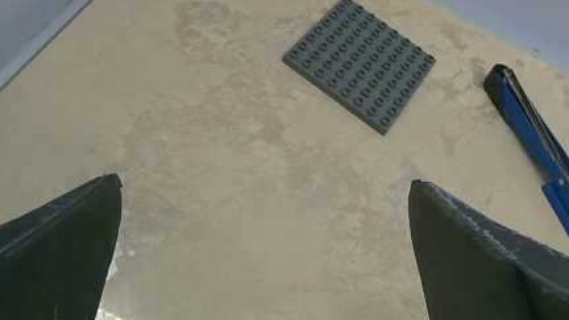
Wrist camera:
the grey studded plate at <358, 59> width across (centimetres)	12.6
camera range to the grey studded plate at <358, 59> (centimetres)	54.1
